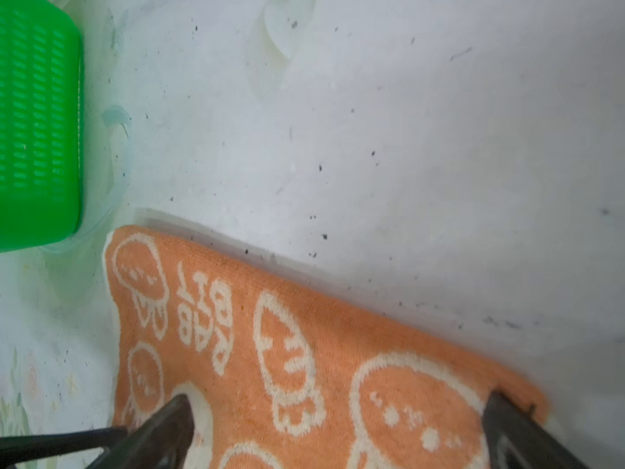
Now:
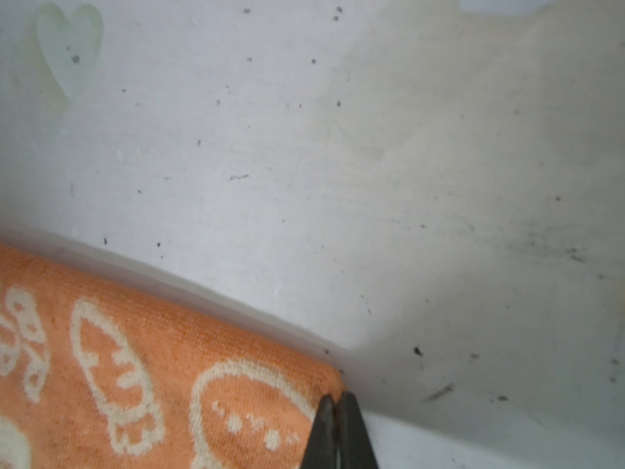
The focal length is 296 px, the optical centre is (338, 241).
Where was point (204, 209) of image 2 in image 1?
[421, 101]
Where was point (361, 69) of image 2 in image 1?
out of view
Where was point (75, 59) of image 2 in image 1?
[294, 24]
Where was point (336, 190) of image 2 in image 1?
[595, 16]
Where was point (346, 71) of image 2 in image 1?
out of view
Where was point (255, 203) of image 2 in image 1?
[482, 73]
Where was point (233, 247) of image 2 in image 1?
[457, 128]
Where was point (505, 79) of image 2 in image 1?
out of view
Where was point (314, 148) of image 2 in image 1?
out of view
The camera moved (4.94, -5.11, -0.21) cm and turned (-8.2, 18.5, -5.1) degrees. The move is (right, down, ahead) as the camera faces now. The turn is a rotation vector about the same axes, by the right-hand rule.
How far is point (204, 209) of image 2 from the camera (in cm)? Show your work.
Same point in image 1: (421, 101)
Lens distortion: small, but non-square pixels can throw off triangulation
Depth by eye: about 10.8 cm
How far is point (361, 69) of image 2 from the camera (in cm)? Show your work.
Same point in image 1: out of view, so can't triangulate
Depth by eye: about 9.0 cm
